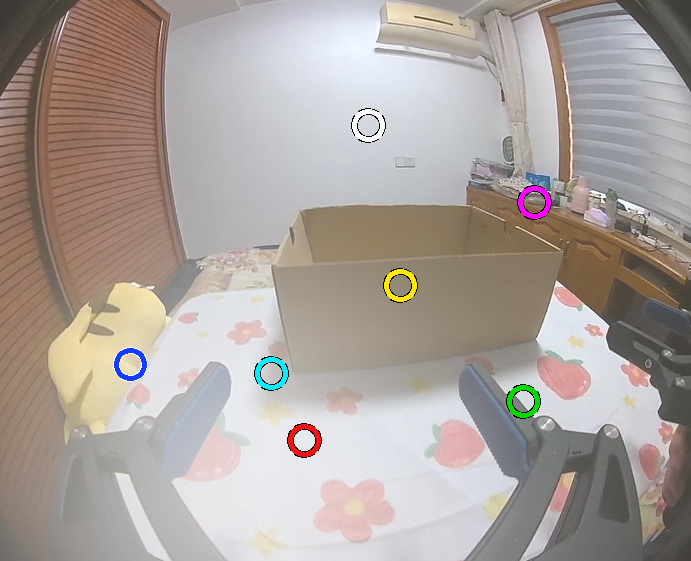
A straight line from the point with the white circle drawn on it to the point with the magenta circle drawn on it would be 1315 mm long.
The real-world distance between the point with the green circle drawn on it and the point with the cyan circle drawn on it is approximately 261 mm.
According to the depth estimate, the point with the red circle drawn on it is 196 mm from the camera.
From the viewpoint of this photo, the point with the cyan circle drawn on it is 270 mm away.
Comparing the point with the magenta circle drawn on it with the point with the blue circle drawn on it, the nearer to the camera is the point with the blue circle drawn on it.
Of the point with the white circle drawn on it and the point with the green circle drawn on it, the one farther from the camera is the point with the white circle drawn on it.
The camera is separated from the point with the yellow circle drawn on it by 227 mm.
